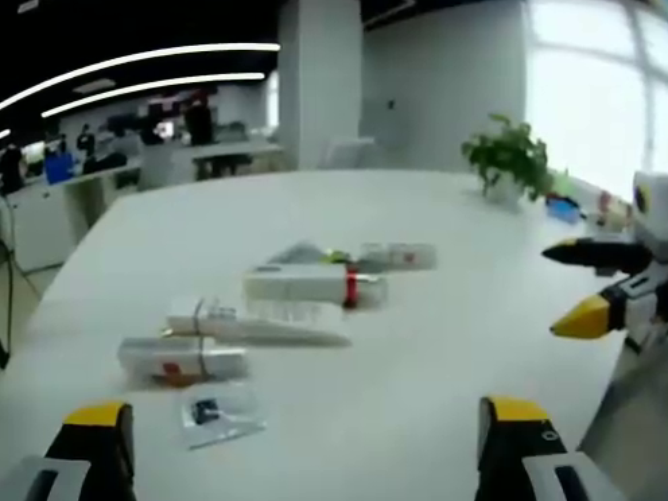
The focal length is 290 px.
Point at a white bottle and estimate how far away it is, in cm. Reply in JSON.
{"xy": [261, 321], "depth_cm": 27.9}
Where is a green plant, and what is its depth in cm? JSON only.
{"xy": [509, 151], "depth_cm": 74.0}
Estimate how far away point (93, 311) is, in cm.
31.1
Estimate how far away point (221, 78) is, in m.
4.064
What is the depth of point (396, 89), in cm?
278.8
